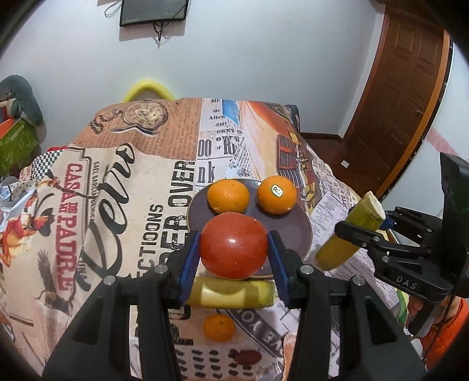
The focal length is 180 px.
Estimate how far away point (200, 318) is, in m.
0.167
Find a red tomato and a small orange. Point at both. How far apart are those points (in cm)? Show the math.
Red tomato: pixel (233, 240), depth ~ 10.3 cm
Small orange: pixel (275, 192), depth ~ 26.9 cm
Difference in the image plane ~ 6.8 cm
Depth difference = 26.9 - 10.3 = 16.6 cm
Total distance = sqrt(difference in the image plane**2 + depth difference**2) = sqrt(6.8**2 + 16.6**2) = 17.9 cm
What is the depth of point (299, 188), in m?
0.359
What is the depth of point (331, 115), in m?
1.692
